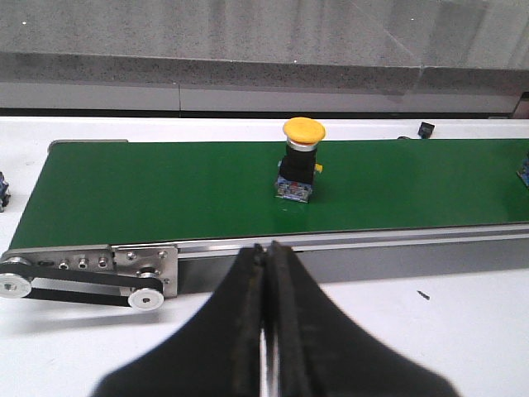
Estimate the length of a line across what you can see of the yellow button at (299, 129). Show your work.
Real size: about 3.8 cm
Endpoints: (283, 126), (325, 134)
Apparent size = sqrt((325 - 283)^2 + (134 - 126)^2) = 43 px
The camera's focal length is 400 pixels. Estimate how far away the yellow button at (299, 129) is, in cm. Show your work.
Depth = focal length * real size / apparent size = 400 * 3.8 / 43 = 35.3 cm
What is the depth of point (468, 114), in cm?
72.6
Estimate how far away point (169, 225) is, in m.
0.351
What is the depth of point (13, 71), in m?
0.548
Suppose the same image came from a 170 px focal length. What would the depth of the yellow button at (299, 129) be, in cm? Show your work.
Depth = focal length * real size / apparent size = 170 * 3.8 / 43 = 15.0 cm
